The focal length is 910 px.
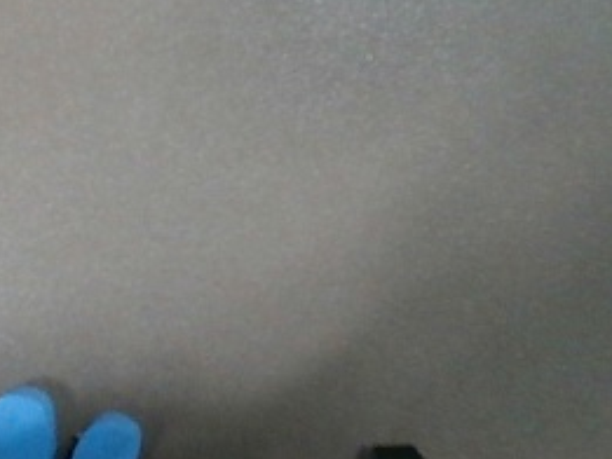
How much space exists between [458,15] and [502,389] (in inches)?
2.39

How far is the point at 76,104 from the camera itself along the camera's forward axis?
14.5 centimetres

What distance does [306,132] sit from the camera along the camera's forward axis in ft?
0.489

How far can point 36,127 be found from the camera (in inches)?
5.69

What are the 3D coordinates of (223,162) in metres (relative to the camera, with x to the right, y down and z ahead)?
(-0.014, -0.011, 0.148)

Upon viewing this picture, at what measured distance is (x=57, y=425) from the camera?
5.75 inches

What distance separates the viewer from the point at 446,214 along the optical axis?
0.498 feet

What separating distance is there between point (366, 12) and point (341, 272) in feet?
0.140

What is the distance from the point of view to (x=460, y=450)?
153 mm

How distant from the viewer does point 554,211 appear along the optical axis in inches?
6.05

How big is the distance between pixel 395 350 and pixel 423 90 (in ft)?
0.139

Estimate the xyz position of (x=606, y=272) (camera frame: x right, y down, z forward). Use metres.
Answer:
(0.047, 0.007, 0.155)

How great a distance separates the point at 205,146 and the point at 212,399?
0.041 m

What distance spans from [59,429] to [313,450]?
41mm

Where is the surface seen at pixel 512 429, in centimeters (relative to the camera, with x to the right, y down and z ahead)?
(3.2, 3.1, 15.4)

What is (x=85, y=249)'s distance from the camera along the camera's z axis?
5.74 inches

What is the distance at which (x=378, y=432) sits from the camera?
152 millimetres
